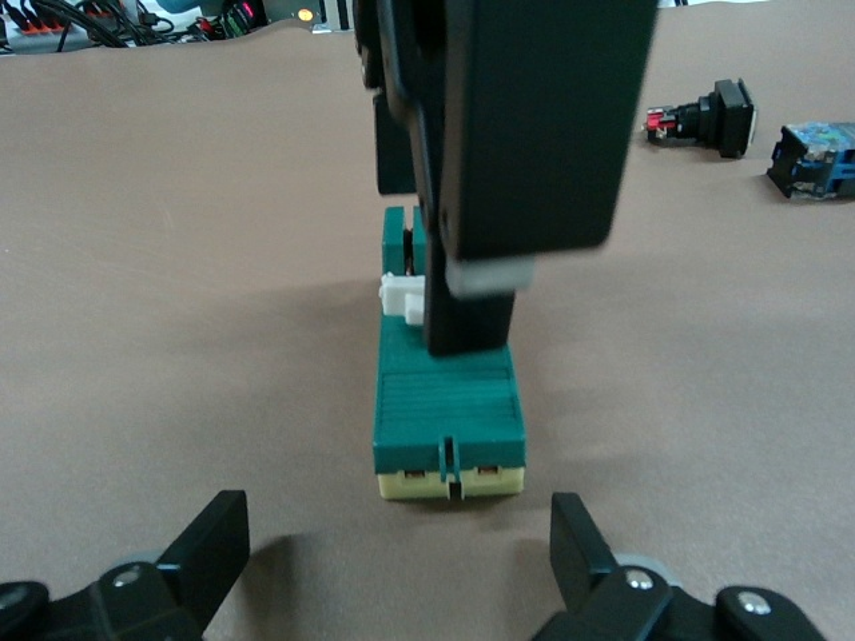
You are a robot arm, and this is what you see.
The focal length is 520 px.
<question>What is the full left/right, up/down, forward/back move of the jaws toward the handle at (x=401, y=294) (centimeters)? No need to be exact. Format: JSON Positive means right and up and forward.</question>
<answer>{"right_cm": 0, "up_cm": 7, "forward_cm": 0}</answer>
